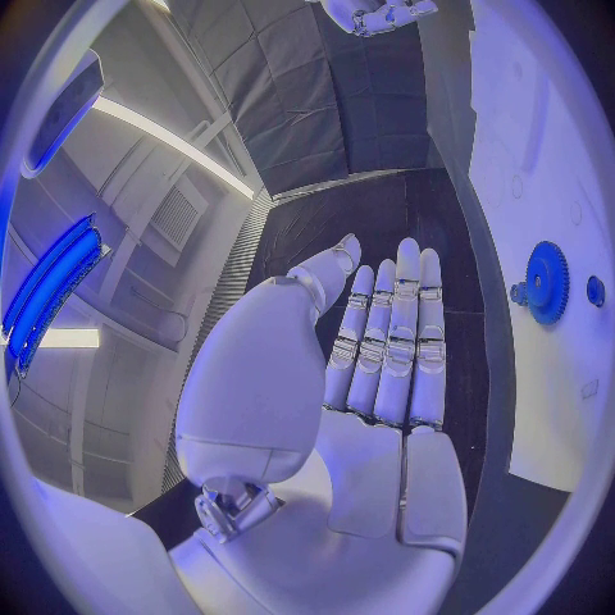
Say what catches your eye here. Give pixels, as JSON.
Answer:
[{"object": "gear", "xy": [547, 283]}]

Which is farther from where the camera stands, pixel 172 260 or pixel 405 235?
pixel 172 260

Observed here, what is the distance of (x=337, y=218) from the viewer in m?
1.097

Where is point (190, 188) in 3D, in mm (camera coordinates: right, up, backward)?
(-1342, 1072, -1492)

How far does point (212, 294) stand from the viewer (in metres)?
1.664

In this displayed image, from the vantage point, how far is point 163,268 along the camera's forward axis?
4.529 feet

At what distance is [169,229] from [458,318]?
2338mm

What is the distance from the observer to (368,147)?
96.4 cm

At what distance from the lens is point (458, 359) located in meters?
0.567

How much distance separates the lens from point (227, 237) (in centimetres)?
182.1

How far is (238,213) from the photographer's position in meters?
1.922

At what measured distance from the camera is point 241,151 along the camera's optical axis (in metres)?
1.804

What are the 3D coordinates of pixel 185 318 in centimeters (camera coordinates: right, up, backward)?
(-129.8, -7.3, -152.7)

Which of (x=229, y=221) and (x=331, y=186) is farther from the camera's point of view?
(x=229, y=221)

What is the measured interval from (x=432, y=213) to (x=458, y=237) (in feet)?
0.639

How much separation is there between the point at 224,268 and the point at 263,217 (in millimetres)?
542

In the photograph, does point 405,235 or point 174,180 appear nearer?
point 405,235

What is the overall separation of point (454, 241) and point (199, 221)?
7.578 feet
